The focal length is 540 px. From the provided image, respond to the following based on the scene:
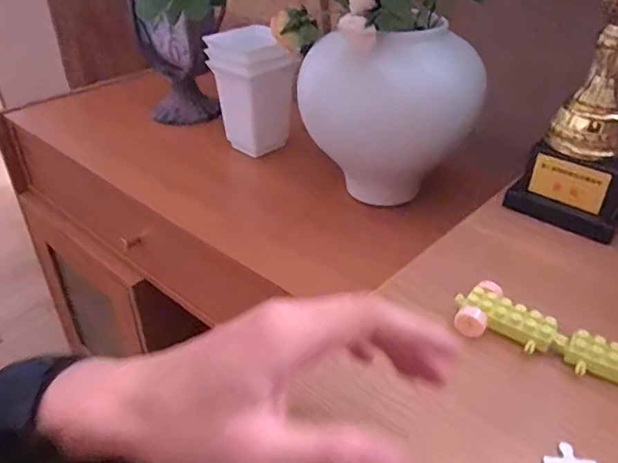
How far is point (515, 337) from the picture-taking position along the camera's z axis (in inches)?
13.89

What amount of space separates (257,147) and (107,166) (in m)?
0.53

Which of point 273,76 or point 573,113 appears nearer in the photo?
point 573,113

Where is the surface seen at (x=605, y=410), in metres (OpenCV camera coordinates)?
(0.174, 0.106, 0.316)

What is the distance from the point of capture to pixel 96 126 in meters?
1.07

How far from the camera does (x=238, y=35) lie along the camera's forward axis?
0.76m

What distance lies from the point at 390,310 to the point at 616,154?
1.057 ft

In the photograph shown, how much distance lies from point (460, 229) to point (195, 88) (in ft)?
1.82

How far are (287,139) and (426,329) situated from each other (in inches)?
22.53

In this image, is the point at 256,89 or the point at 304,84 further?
the point at 256,89

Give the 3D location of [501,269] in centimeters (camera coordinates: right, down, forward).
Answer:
(16.7, 3.3, 46.6)

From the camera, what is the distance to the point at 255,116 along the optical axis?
2.388 ft

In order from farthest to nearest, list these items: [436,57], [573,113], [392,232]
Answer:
[392,232]
[436,57]
[573,113]

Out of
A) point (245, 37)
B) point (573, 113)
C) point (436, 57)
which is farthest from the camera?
point (245, 37)

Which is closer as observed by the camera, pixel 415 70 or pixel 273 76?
pixel 415 70

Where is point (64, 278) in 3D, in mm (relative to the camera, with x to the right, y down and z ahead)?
(-507, 99, 1112)

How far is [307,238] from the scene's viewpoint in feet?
2.32

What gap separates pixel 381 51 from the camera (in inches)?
21.02

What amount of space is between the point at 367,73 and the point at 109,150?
747 millimetres

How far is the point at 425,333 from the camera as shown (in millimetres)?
242

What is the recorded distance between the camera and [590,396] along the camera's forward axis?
1.065ft

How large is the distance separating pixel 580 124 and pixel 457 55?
0.17 m

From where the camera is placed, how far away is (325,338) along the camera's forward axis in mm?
228
